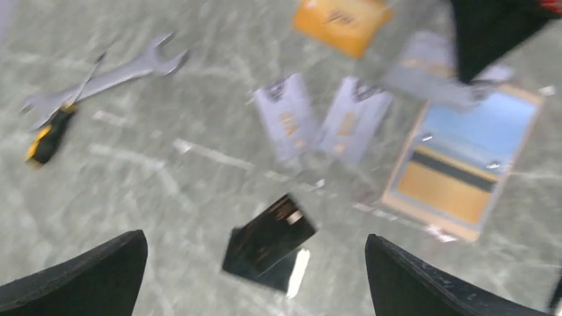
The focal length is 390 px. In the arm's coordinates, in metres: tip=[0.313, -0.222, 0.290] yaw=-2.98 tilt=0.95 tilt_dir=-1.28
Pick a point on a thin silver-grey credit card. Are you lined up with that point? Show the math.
Thin silver-grey credit card: pixel (359, 107)
Going straight down, the gripper lands at: (311, 224)
Error right in the image: about 0.052 m
Error up in the image: about 0.127 m
Image right, in the arm's axes = (cos(yaw), sin(yaw)) = (cos(-2.98), sin(-2.98)) = (-0.987, -0.161)
Image up, in the arm's axes = (-sin(yaw), cos(yaw)) = (0.161, -0.987)
Move = error right * image right + error up * image up = 0.052 * (-0.987, -0.161) + 0.127 * (0.161, -0.987) = (-0.031, -0.134) m
Target = tip + move = (0.313, -0.222) + (-0.031, -0.134) = (0.282, -0.356) m
Length of the move = sqrt((-0.031)^2 + (-0.134)^2) = 0.138 m
Lined up (within 0.02 m)? 0.138 >= 0.02, so no
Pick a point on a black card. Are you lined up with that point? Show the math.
Black card: pixel (281, 229)
Going straight down, the gripper lands at: (311, 224)
Error right in the image: about -0.033 m
Error up in the image: about -0.006 m
Image right, in the arm's axes = (cos(yaw), sin(yaw)) = (cos(-2.98), sin(-2.98)) = (-0.987, -0.161)
Image up, in the arm's axes = (-sin(yaw), cos(yaw)) = (0.161, -0.987)
Move = error right * image right + error up * image up = -0.033 * (-0.987, -0.161) + (-0.006) * (0.161, -0.987) = (0.032, 0.011) m
Target = tip + move = (0.313, -0.222) + (0.032, 0.011) = (0.345, -0.211) m
Length of the move = sqrt(0.032^2 + 0.011^2) = 0.034 m
Lined up (within 0.02 m)? 0.034 >= 0.02, so no
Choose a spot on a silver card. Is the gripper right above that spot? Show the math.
Silver card: pixel (283, 101)
Going straight down, the gripper lands at: (311, 224)
Error right in the image: about -0.030 m
Error up in the image: about 0.137 m
Image right, in the arm's axes = (cos(yaw), sin(yaw)) = (cos(-2.98), sin(-2.98)) = (-0.987, -0.161)
Image up, in the arm's axes = (-sin(yaw), cos(yaw)) = (0.161, -0.987)
Move = error right * image right + error up * image up = -0.030 * (-0.987, -0.161) + 0.137 * (0.161, -0.987) = (0.052, -0.130) m
Target = tip + move = (0.313, -0.222) + (0.052, -0.130) = (0.365, -0.352) m
Length of the move = sqrt(0.052^2 + (-0.130)^2) = 0.140 m
Lined up (within 0.02 m)? 0.140 >= 0.02, so no
